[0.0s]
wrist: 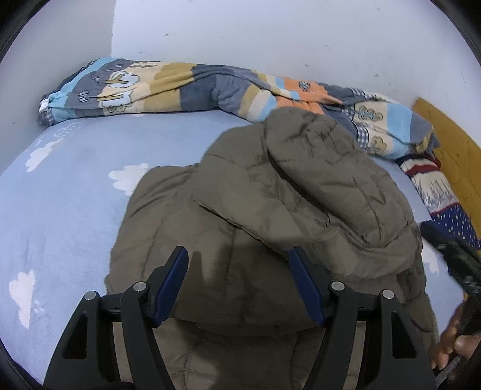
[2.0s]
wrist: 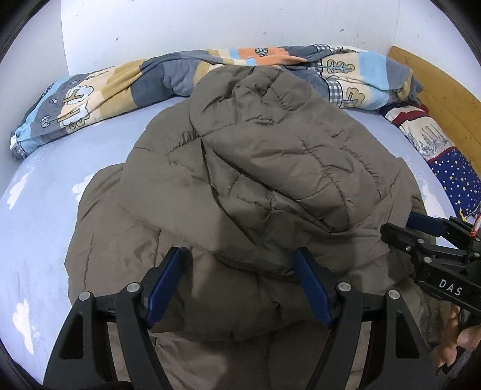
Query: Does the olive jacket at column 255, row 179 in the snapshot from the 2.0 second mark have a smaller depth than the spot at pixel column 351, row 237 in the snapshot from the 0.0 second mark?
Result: yep
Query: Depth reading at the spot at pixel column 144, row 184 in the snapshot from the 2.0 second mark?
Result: 12.7 cm
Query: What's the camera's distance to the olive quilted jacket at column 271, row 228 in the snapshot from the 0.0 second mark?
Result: 15.2 cm
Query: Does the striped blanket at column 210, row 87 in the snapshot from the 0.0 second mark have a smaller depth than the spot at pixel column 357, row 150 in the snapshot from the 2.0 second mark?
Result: nope
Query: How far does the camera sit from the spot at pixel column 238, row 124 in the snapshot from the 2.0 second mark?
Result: 12.1 cm
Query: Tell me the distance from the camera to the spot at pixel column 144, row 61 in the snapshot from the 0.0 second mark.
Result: 55.6 cm
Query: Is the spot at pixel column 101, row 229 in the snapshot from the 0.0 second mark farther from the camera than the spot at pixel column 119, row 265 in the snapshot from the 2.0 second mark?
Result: yep
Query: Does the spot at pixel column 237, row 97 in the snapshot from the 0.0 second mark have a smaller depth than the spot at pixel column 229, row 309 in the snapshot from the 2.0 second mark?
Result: nope
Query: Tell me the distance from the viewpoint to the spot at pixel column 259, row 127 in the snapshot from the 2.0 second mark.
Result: 11.9 cm
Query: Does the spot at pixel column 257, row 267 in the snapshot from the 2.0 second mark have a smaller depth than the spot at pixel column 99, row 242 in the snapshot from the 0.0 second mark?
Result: yep
